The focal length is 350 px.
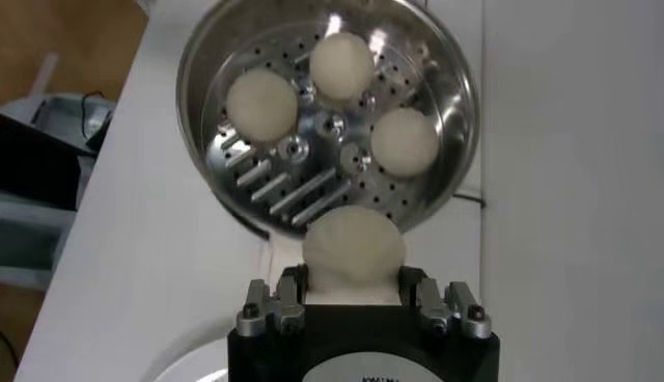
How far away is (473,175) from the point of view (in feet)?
1.863

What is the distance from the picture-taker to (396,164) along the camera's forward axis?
0.375 m

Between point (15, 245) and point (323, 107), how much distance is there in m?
1.024

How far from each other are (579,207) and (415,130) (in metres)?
0.200

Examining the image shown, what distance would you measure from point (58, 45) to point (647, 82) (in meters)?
1.774

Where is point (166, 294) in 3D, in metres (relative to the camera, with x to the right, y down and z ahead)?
(-0.227, 0.133, 0.458)

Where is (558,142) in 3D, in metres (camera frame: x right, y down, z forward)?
(0.272, -0.064, 0.417)

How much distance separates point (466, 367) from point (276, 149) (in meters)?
0.301

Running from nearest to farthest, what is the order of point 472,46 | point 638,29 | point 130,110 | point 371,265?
point 371,265 → point 638,29 → point 130,110 → point 472,46

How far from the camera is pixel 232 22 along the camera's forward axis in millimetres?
367

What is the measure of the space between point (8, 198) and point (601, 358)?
130.2 centimetres

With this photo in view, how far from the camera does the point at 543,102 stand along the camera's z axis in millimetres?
457

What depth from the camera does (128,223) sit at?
1.569 ft

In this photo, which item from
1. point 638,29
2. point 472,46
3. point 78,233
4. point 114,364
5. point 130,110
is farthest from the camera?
point 472,46

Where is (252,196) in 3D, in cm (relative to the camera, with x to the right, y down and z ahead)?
(-8.8, 0.2, 36.3)

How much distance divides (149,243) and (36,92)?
1.251 m

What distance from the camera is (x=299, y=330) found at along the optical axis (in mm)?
146

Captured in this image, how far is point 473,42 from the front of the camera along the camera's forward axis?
64.8cm

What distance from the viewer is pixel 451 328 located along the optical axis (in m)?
0.148

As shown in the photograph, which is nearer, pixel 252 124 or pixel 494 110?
pixel 252 124

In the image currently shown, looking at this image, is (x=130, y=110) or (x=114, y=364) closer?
(x=114, y=364)

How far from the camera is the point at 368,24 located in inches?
16.54

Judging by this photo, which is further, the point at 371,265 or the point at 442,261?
the point at 442,261
